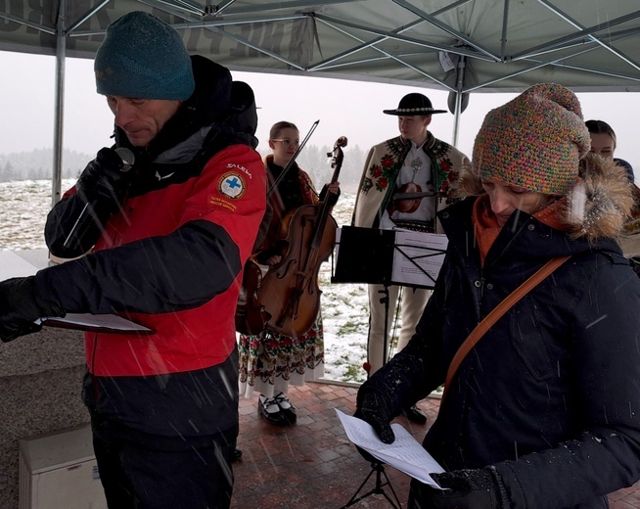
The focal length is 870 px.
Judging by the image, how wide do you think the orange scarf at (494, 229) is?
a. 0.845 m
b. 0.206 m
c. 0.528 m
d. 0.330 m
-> b.
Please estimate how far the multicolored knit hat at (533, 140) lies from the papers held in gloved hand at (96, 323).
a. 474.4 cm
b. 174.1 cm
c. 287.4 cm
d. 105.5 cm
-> d.
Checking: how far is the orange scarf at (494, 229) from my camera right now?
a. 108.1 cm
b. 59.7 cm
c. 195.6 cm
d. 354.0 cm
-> c.
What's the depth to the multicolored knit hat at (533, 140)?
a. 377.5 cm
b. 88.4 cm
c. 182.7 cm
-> c.
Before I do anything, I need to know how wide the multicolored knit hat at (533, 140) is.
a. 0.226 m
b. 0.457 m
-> a.
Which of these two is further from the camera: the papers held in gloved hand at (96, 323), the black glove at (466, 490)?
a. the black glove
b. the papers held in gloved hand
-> b.
